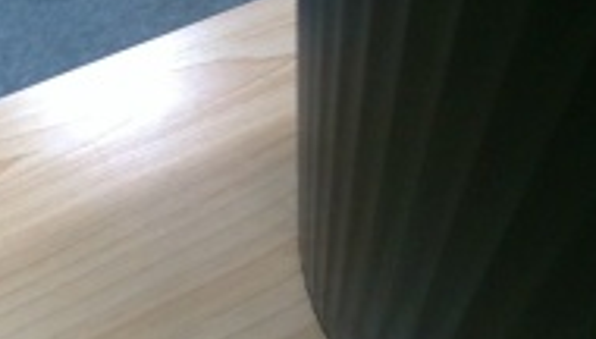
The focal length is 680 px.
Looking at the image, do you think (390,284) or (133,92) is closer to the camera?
(390,284)

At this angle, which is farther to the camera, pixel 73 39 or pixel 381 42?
pixel 73 39

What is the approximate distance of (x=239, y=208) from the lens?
0.27 m

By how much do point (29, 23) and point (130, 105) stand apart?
1.15m

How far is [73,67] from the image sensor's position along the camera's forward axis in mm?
1245

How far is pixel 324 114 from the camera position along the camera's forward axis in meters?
0.17

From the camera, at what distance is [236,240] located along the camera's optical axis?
25.5 cm

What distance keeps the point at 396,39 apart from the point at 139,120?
0.19 m

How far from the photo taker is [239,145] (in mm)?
287

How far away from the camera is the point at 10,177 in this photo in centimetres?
26.9

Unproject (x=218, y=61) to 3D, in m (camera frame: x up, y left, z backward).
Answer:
(0.050, 0.038, -0.320)

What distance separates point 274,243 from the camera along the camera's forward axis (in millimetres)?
255

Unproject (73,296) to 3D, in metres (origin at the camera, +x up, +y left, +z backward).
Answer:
(-0.045, 0.081, -0.236)

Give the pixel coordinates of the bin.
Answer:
(553, 136)

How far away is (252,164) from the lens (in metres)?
0.28

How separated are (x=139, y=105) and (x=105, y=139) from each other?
2.4 cm

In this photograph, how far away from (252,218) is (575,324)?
0.492ft

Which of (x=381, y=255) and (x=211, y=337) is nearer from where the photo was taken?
(x=381, y=255)
